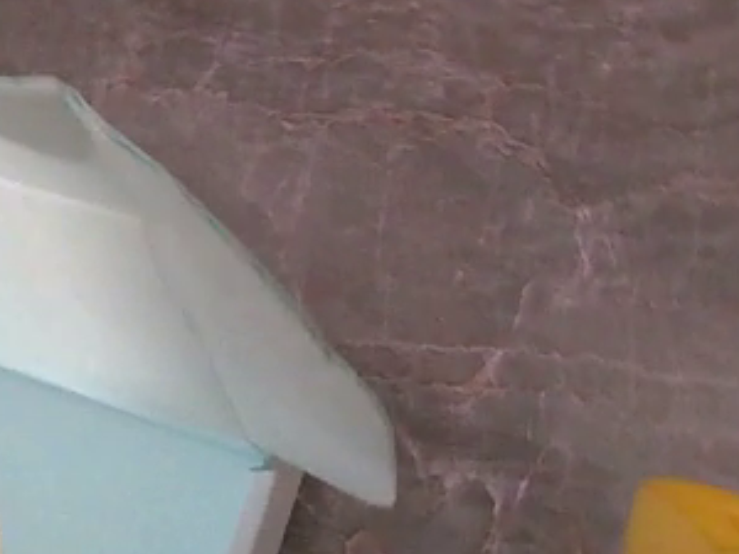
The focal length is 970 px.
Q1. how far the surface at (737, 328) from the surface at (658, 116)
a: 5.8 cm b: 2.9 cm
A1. a

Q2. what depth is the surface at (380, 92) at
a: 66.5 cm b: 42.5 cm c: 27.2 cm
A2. c

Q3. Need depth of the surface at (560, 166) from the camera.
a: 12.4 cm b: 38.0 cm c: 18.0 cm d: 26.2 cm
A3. d

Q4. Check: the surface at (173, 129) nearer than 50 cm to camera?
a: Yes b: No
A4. a

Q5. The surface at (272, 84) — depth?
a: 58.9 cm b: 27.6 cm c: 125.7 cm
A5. b

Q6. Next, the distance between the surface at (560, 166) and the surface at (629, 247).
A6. 2.8 cm

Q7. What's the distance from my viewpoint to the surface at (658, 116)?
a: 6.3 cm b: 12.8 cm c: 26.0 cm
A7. c

